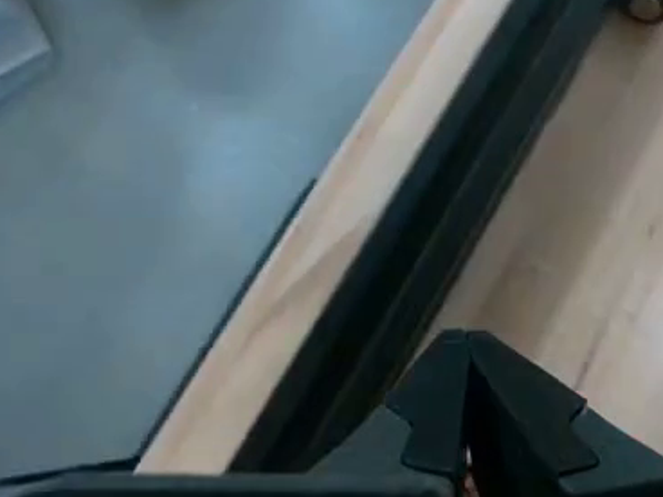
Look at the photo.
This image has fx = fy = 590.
1. how far away is the black frame rail seen at column 433, row 238 from the camera in this shot
A rough figure will do.
About 130 mm from the camera.
2. Please report the distance between the lens and the surface at column 54, row 236. A rough figure will do.
Roughly 1224 mm.
3. In the actual world, the black frame rail seen at column 433, row 238 is how far from the surface at column 418, row 272? A rough figure will do.
It's about 8 mm.
4. From the camera, how far is the surface at column 6, row 404? A rough figure will do.
Approximately 1151 mm.
5. From where the camera stands, is the surface at column 9, row 440 or the surface at column 467, row 26 closer?
Should be the surface at column 467, row 26.
6. Looking at this photo, is the surface at column 136, row 409 or the surface at column 418, row 272 farther from where the picture was taken?
The surface at column 136, row 409 sits farther back.
